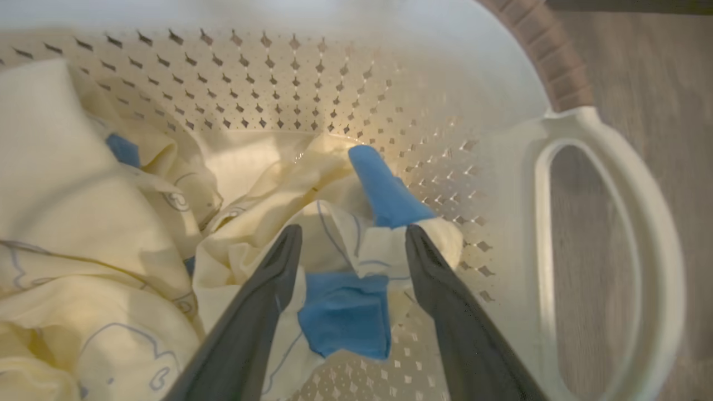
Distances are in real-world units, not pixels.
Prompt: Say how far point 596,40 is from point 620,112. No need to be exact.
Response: roughly 9 cm

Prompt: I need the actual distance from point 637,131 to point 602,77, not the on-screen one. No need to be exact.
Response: roughly 8 cm

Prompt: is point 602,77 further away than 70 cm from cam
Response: no

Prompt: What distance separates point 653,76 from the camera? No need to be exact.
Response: roughly 33 cm

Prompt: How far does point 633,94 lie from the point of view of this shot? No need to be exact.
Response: roughly 32 cm

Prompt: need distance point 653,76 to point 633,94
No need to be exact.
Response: roughly 6 cm

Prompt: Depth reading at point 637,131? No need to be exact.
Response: roughly 32 cm

